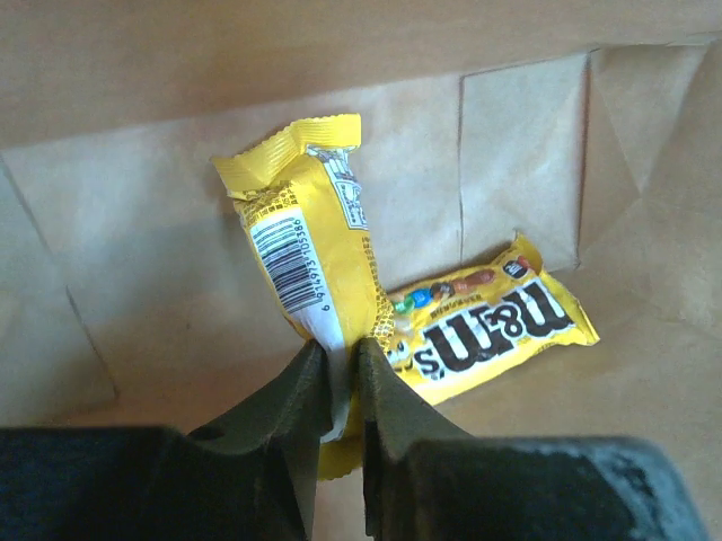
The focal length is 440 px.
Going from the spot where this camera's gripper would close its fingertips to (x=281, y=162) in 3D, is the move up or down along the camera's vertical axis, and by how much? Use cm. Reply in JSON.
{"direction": "up", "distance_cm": 5.9}

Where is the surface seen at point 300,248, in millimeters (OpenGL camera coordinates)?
(-19, 8, -129)

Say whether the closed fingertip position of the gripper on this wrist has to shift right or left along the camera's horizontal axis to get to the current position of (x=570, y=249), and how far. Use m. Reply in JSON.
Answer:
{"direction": "right", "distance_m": 0.127}

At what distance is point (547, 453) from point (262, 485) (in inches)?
1.39

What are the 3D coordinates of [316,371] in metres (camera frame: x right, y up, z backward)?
(-0.013, -0.025, -0.115)

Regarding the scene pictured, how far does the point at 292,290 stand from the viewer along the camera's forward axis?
0.130 metres

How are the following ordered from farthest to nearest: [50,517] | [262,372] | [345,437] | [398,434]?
1. [262,372]
2. [345,437]
3. [398,434]
4. [50,517]

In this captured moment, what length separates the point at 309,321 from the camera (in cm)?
12.8

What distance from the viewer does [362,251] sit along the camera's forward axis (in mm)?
141

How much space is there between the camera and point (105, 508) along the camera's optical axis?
29mm

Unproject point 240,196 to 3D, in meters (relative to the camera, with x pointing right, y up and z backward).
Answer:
(-0.038, 0.023, -0.132)

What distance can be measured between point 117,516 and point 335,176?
4.62 inches

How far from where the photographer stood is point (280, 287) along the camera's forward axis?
5.19 inches

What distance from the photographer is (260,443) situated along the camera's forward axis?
66 mm

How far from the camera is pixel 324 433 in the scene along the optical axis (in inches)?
4.99

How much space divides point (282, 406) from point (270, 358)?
142 millimetres

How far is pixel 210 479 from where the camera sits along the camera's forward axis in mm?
44

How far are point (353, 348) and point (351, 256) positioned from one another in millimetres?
28

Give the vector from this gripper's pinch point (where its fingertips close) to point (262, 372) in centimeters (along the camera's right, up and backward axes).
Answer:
(-4.5, -2.5, -7.6)

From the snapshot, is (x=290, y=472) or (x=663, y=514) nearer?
(x=663, y=514)

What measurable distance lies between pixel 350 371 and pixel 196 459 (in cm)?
9.4

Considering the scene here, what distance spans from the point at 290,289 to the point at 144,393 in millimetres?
136

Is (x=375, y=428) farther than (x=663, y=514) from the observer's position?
Yes

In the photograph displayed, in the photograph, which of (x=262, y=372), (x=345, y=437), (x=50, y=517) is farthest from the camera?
(x=262, y=372)

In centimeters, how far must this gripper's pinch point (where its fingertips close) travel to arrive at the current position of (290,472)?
7.6

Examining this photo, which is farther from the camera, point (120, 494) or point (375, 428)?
point (375, 428)

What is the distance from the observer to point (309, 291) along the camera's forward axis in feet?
0.425
